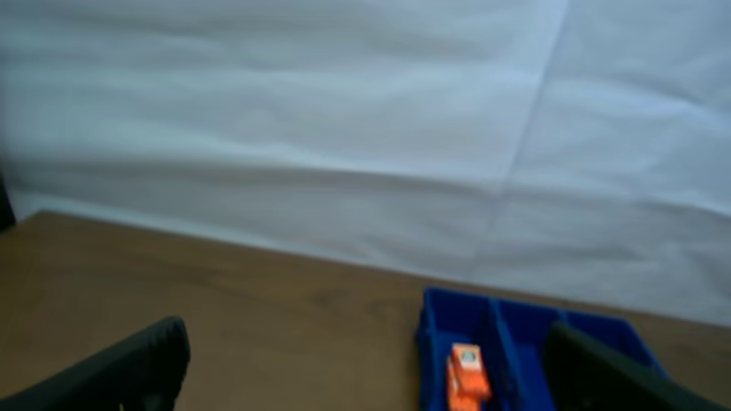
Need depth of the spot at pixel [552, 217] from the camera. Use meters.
About 0.593m

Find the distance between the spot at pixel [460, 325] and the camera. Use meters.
About 0.554m

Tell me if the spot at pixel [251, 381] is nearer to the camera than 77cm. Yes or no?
Yes

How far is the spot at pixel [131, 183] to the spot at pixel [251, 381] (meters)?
About 0.406m

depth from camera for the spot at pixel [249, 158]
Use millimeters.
About 590mm

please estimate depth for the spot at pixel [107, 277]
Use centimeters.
About 55.0cm

